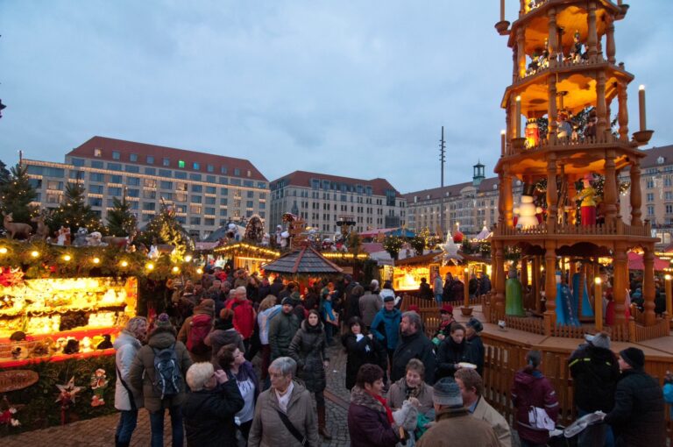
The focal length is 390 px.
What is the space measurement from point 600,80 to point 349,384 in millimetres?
8544

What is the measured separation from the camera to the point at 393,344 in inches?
296

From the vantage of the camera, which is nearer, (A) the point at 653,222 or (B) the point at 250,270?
(B) the point at 250,270

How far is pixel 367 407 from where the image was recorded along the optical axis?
3396mm

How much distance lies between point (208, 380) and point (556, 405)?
387cm

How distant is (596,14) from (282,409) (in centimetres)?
1105

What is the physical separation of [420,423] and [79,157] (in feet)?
291

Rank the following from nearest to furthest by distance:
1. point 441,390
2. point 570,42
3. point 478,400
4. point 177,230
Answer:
point 441,390
point 478,400
point 570,42
point 177,230

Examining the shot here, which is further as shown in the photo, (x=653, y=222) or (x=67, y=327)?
(x=653, y=222)

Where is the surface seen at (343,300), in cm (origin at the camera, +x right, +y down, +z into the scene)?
(24, 284, 1450)

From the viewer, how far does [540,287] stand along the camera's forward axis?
11.2 m

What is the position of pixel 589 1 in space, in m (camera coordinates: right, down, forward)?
(5.82, -5.12, 9.03)

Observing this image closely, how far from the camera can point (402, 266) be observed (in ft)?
77.0

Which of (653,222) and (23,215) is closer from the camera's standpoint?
(23,215)

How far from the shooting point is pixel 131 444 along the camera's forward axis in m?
5.69

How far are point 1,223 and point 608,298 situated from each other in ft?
96.2

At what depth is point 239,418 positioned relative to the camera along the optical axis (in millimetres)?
4621

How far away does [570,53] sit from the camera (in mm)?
11523

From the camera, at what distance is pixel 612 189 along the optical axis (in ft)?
28.6

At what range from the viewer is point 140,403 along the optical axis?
5098 mm

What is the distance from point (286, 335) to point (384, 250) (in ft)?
73.0

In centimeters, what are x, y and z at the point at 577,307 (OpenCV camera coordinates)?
(593, 206, 966)

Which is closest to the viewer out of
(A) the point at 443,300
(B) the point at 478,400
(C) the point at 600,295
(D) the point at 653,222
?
(B) the point at 478,400
